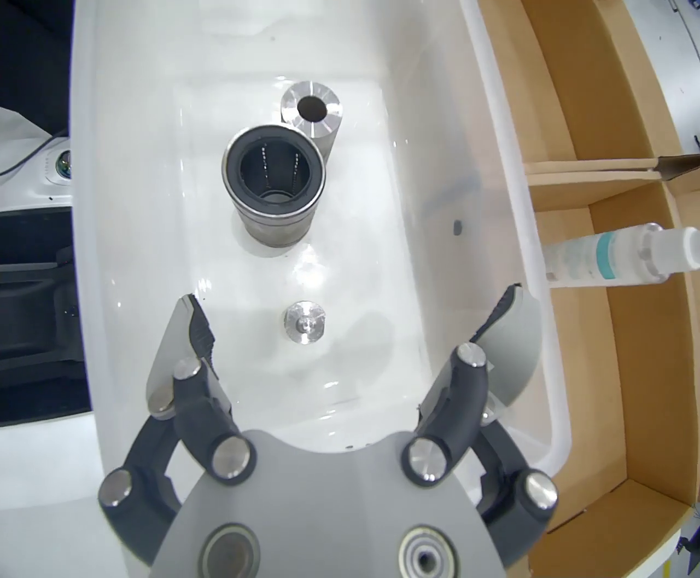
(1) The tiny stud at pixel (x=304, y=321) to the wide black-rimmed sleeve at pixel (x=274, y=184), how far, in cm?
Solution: 9.9 cm.
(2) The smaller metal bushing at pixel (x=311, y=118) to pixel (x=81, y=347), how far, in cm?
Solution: 55.3 cm.
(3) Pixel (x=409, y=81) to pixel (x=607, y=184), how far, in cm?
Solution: 18.1 cm.
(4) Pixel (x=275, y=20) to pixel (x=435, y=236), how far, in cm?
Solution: 17.7 cm.
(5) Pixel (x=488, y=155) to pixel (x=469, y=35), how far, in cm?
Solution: 6.6 cm.
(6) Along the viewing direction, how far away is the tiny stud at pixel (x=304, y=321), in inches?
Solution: 7.6 in.
